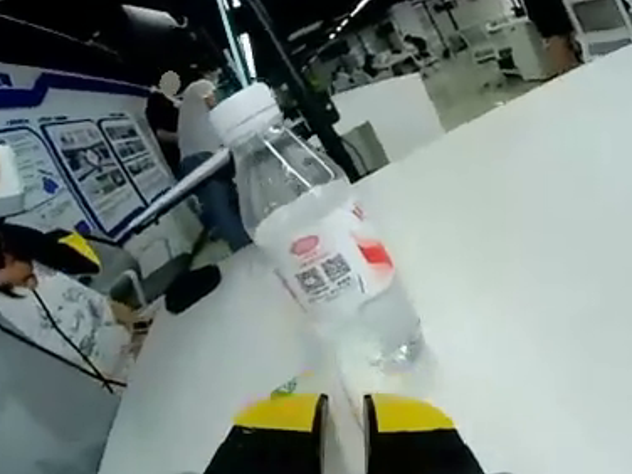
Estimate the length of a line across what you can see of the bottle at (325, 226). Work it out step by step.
True size ≈ 4.8 cm
Opposite edges: (271, 259), (359, 207)
Size in the image = √((359 − 271)² + (259 − 207)²) = 102 px
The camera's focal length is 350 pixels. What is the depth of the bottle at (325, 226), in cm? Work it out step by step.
Distance = focal length × true size / size in the image = 350 × 4.8 / 102 = 16.5 cm
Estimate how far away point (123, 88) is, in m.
3.59
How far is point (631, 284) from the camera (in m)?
0.16
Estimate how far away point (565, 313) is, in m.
0.17
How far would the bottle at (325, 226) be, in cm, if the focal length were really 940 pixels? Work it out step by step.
Distance = focal length × true size / size in the image = 940 × 4.8 / 102 = 44.2 cm
